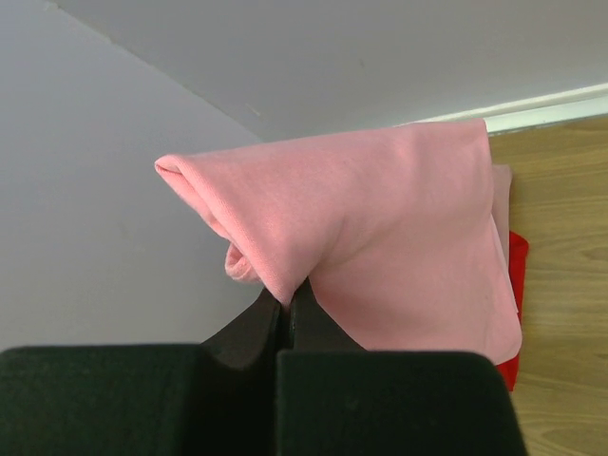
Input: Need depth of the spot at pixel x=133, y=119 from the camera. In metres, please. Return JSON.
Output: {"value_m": 0.417}
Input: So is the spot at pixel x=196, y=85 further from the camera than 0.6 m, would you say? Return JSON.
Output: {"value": false}
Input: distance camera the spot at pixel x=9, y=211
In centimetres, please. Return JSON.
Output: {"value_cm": 32.0}
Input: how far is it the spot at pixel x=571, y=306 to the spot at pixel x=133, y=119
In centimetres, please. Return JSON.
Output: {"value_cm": 49.5}
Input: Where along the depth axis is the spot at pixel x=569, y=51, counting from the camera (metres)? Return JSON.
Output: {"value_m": 0.350}
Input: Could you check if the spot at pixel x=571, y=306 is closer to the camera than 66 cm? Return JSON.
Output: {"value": true}
